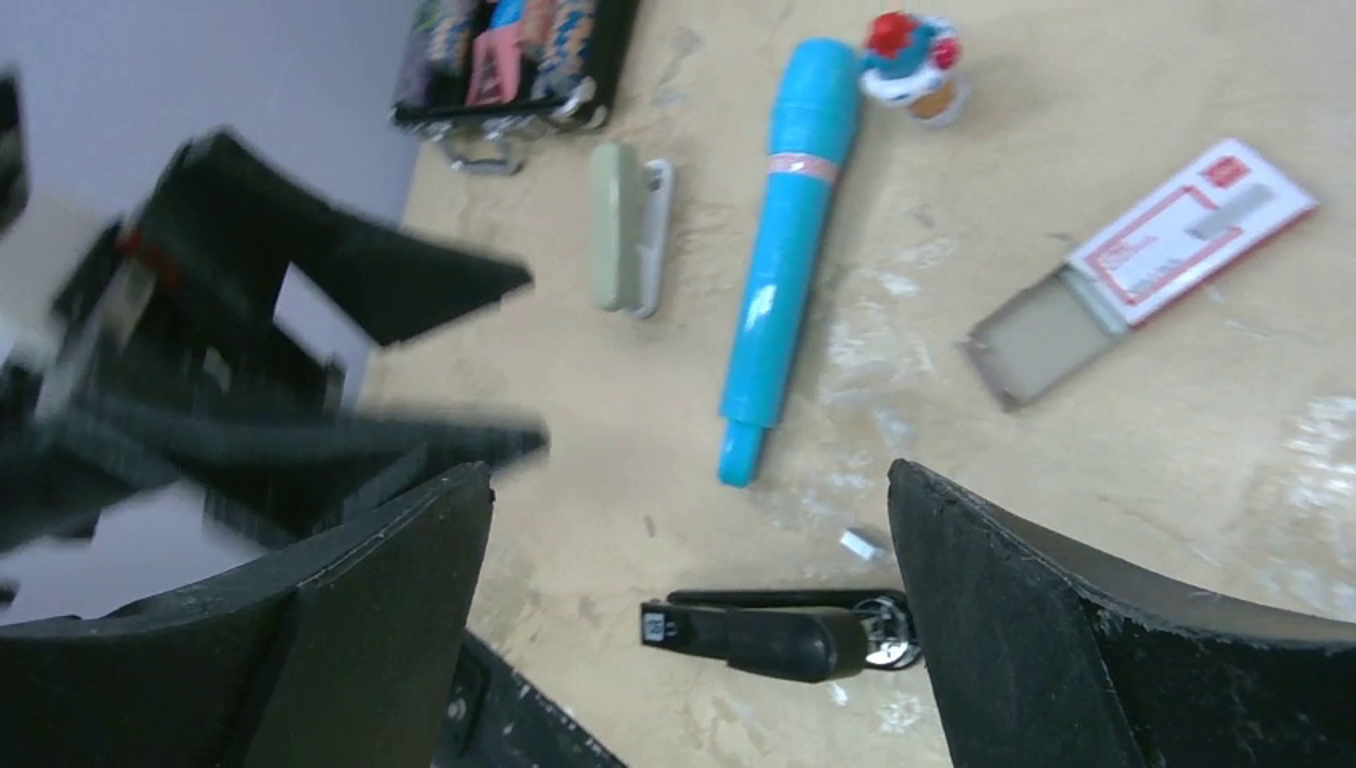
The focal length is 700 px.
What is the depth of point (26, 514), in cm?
21.8
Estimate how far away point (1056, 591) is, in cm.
8.1
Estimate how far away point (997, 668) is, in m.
0.10
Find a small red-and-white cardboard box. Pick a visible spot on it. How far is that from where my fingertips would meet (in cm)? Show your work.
Where the fingertips would meet: at (681, 516), depth ≈ 14.8 cm
Small red-and-white cardboard box: at (1230, 200), depth ≈ 25.3 cm
Ahead = object depth - fingertip depth = 25.3 - 14.8 = 10.5 cm
Right of the fingertips ≈ 20.1 cm
Down from the fingertips ≈ -9.7 cm
Distance = √(ahead² + right² + down²) = √(10.5² + 20.1² + (-9.7)²) = 24.7 cm
